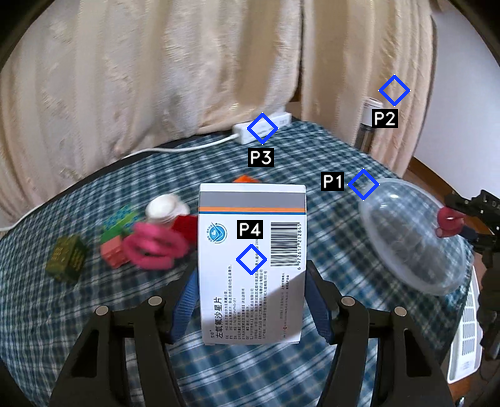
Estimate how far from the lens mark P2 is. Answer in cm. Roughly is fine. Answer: 55 centimeters.
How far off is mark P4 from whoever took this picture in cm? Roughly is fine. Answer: 10 centimeters.
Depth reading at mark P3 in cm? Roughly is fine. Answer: 44 centimeters.
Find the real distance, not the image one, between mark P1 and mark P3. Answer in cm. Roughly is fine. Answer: 27 centimeters.
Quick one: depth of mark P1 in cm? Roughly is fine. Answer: 32 centimeters.
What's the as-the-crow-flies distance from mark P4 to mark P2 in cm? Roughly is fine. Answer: 97 centimeters.
